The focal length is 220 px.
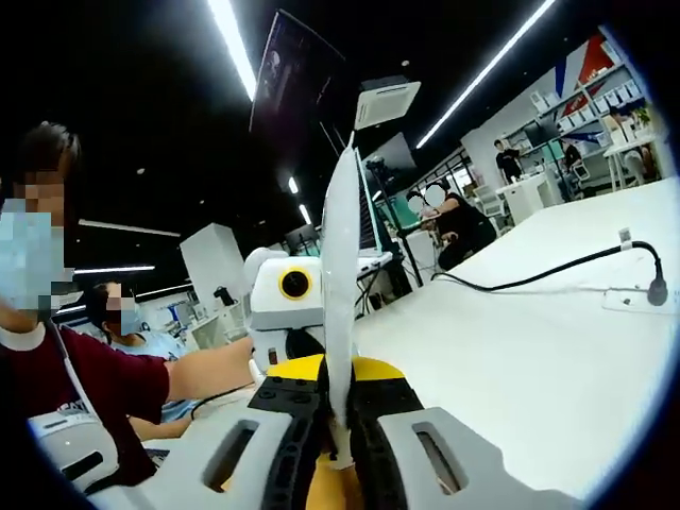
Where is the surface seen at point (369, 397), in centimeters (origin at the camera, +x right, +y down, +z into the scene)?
(1.1, 5.0, 6.7)

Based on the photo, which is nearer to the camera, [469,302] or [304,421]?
[304,421]

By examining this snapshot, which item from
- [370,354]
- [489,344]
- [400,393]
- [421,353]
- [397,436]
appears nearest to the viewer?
[397,436]

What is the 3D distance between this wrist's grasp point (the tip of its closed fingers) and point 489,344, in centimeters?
11.8

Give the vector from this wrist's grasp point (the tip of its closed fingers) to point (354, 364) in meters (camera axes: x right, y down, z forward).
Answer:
(-0.004, -0.007, -0.039)

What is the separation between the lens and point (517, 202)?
7.980 feet

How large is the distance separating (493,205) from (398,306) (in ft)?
12.00

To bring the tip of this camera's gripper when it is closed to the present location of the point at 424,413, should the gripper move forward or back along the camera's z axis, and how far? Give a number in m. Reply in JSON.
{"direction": "back", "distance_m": 0.074}

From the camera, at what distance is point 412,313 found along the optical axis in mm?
295

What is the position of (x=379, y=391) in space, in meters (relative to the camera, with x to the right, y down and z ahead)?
(0.016, 0.050, 0.070)

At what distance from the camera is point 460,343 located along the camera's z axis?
0.558 ft

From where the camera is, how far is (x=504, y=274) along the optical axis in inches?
9.81

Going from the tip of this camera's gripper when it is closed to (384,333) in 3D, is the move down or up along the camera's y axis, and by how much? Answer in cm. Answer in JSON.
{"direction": "down", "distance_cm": 4.8}

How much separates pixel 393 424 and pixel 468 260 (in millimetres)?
430

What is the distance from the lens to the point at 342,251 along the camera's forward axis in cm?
6.7

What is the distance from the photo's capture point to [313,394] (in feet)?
0.23

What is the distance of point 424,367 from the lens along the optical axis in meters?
0.17

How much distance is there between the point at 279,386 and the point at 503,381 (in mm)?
136

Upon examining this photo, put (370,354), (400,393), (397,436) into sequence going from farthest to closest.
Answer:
(370,354) → (400,393) → (397,436)

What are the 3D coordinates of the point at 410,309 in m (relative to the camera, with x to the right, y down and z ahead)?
(0.109, 0.081, 0.313)

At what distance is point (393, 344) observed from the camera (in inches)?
9.20

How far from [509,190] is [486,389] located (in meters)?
3.63

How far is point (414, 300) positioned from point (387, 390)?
0.29 metres

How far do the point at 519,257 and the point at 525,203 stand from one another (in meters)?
3.25

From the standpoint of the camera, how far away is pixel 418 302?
1.082 feet

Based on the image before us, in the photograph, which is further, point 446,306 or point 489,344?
point 446,306

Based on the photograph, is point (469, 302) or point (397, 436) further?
point (469, 302)
